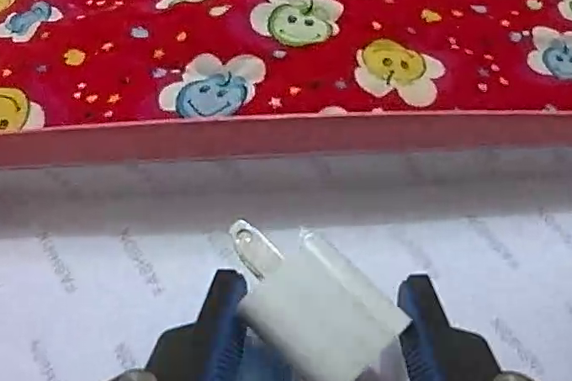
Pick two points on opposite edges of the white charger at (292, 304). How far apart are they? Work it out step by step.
Actual span ≈ 2.4 cm
Opposite edges: (262, 336), (341, 253)
Apparent span = √((341 - 262)² + (336 - 253)²) = 115 px
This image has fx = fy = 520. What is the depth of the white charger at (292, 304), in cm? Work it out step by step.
Distance = focal length · actual span / apparent span = 520 · 2.4 / 115 = 10.9 cm
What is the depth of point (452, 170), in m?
0.153
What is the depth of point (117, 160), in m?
0.135
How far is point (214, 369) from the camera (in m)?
0.086
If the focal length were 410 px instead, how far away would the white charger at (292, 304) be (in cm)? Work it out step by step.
Distance = focal length · actual span / apparent span = 410 · 2.4 / 115 = 8.6 cm
